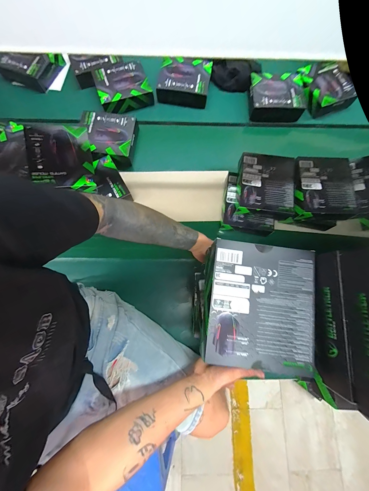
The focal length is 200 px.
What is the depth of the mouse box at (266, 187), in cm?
60.7
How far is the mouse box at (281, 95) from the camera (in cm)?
71.7
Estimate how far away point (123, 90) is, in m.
0.680
